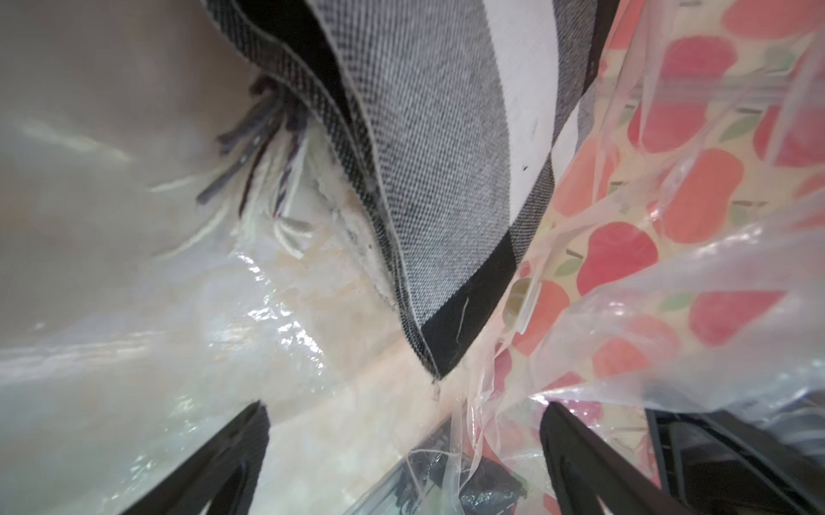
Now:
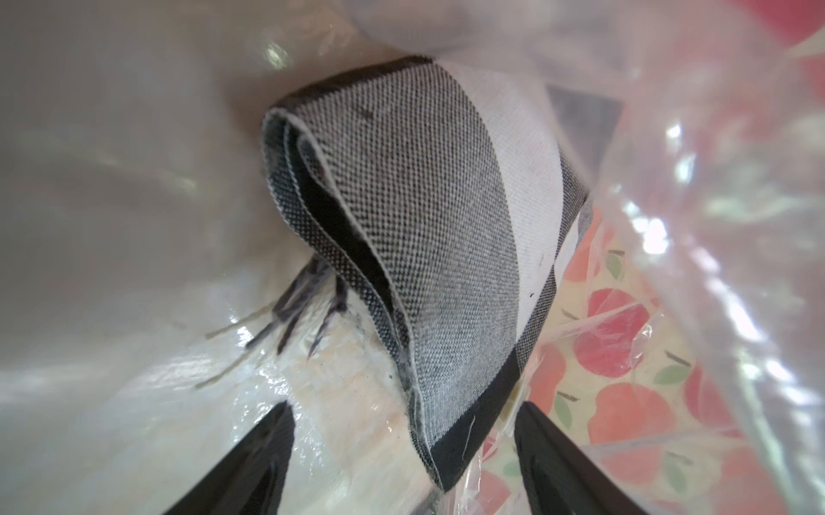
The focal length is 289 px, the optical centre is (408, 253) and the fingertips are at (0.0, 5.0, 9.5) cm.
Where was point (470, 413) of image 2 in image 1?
[462, 293]
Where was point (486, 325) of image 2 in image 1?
[471, 175]
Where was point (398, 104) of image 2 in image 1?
out of view
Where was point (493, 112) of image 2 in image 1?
out of view
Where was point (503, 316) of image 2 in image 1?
[492, 175]
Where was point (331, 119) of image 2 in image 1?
out of view
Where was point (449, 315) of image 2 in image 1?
[422, 138]
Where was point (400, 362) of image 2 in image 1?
[369, 198]
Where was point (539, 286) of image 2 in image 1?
[534, 163]
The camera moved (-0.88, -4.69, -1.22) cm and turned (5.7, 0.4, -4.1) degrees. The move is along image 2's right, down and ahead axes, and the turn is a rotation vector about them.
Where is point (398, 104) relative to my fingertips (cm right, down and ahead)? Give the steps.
Same point in image 1: out of view, so can't triangulate
Estimated depth: about 9.4 cm
Right of the camera: about -0.3 cm
Down from the camera: about -4.5 cm
From the fingertips = (right, down, depth) - fingertips = (-0.3, -4.5, 9.4) - (0.0, 5.0, 9.5) = (-0.3, -9.5, -0.1) cm
Between the fingers? no
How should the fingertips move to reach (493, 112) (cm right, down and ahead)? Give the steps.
Same point in image 1: out of view, so can't triangulate
Estimated depth: about 11.9 cm
Right of the camera: about 3.5 cm
Down from the camera: about -5.4 cm
From the fingertips = (right, down, depth) - fingertips = (3.5, -5.4, 11.9) - (0.0, 5.0, 9.5) = (3.5, -10.4, 2.4) cm
Between the fingers? no
